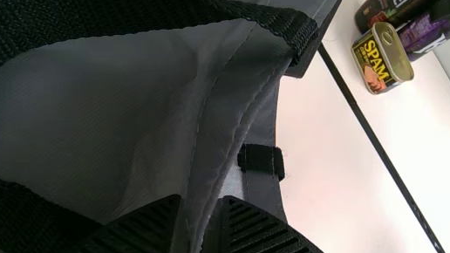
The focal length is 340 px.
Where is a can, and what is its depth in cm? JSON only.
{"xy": [378, 52], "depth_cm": 46.3}
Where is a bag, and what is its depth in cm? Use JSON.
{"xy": [86, 123], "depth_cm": 20.4}
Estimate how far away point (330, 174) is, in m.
0.410
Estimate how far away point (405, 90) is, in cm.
54.5
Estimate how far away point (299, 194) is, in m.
0.380
